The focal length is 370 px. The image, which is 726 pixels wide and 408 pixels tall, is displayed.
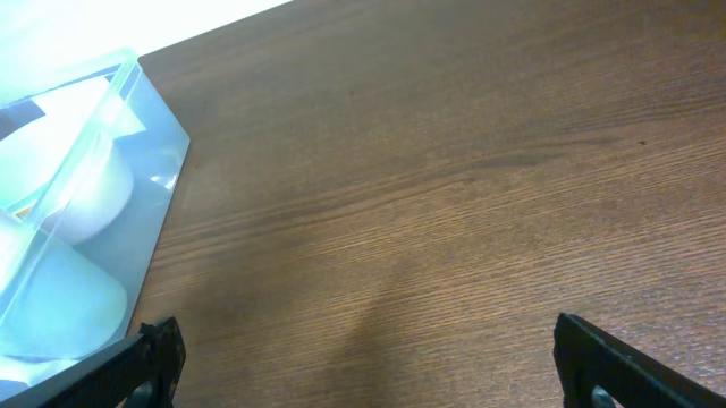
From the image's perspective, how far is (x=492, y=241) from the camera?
0.227 meters

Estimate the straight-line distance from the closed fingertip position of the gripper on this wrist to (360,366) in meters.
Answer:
0.122

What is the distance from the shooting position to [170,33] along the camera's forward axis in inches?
21.91

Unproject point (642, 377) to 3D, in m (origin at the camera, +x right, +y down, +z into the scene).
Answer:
(0.051, 0.032, 0.065)

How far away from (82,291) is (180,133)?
188mm

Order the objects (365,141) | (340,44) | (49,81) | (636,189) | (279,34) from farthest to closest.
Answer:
(279,34) > (340,44) > (49,81) > (365,141) > (636,189)

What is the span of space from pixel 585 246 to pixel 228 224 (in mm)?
251

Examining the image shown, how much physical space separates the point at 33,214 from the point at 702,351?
34.5 centimetres

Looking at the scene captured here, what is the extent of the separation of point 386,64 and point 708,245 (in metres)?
0.292

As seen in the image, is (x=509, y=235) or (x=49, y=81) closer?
(x=509, y=235)

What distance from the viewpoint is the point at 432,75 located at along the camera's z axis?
13.54 inches

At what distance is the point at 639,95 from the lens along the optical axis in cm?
26.6

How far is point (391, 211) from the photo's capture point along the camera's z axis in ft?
0.859

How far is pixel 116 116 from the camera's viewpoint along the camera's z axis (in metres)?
0.276

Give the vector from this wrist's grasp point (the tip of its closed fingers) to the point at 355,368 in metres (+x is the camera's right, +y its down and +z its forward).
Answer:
(-0.002, 0.057, 0.109)

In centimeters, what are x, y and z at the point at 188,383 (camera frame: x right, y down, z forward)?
(-10.5, 11.1, 22.4)

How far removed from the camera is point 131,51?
311 millimetres

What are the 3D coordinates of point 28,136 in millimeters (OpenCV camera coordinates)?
(-308, -61, 339)

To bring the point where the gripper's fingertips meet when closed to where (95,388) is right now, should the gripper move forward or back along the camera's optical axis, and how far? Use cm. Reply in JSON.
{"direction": "back", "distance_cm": 2.9}

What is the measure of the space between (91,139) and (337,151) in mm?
177

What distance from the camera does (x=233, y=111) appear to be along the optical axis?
1.310 ft

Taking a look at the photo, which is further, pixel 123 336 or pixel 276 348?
pixel 123 336

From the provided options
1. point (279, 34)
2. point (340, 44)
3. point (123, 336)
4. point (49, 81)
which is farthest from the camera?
point (279, 34)

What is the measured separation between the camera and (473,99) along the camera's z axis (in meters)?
0.310

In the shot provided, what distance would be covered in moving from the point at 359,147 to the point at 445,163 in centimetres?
7.5

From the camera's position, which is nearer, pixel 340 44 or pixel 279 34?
pixel 340 44

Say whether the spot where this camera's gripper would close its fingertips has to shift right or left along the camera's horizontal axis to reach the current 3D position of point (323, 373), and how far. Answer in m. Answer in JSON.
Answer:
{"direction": "left", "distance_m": 0.020}
